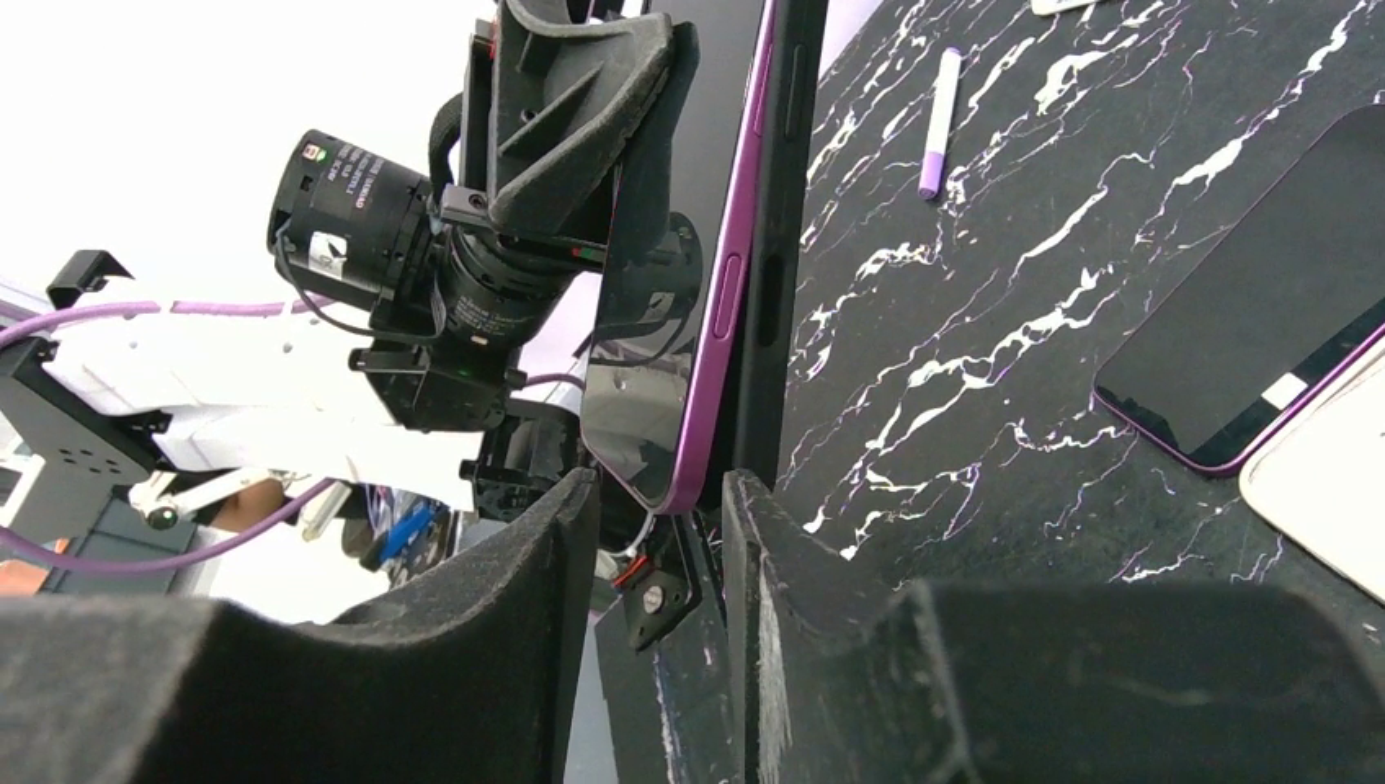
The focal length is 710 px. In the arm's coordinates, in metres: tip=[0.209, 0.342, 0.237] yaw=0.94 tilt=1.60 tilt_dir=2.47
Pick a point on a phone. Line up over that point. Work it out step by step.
Phone: at (1271, 317)
Spot straight below the gripper: (668, 488)
Error right in the picture ≈ 0.110 m
Error up in the picture ≈ 0.112 m
Picture right, in the arm's axes = (cos(yaw), sin(yaw)) = (cos(0.94), sin(0.94)) = (0.590, 0.808)
Picture up, in the arm's axes = (-sin(yaw), cos(yaw)) = (-0.808, 0.590)
Move = error right × picture right + error up × picture up = 0.110 × (0.590, 0.808) + 0.112 × (-0.808, 0.590) = (-0.026, 0.155) m
Goal = tip + move = (0.209, 0.342) + (-0.026, 0.155) = (0.183, 0.497) m
Length of the move = √((-0.026)² + 0.155²) = 0.157 m
Already lined up (within 0.02 m)? 0.157 ≥ 0.02, so no
